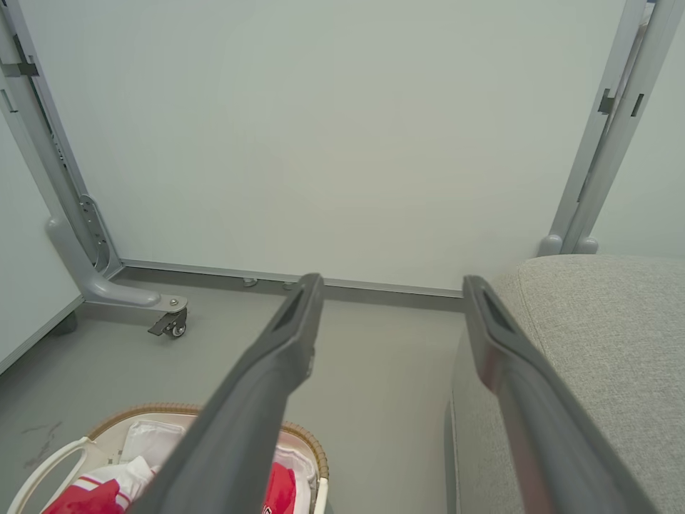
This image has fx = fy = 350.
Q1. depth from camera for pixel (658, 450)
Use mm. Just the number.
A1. 195

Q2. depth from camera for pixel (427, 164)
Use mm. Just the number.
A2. 623

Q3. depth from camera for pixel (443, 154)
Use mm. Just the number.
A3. 608

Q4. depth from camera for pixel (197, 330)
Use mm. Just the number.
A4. 787

